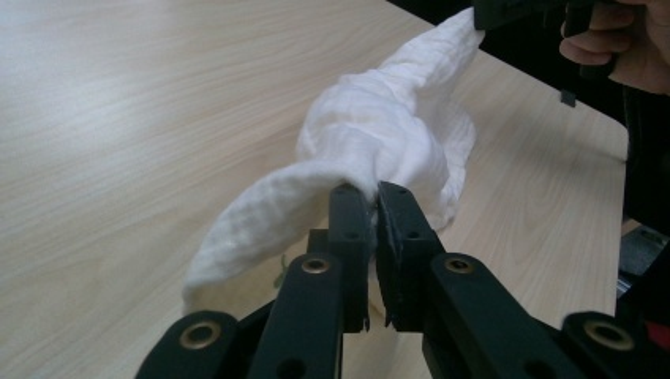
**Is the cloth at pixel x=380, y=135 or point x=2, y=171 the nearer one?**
Between the cloth at pixel x=380, y=135 and point x=2, y=171, the lens is nearest to the cloth at pixel x=380, y=135.

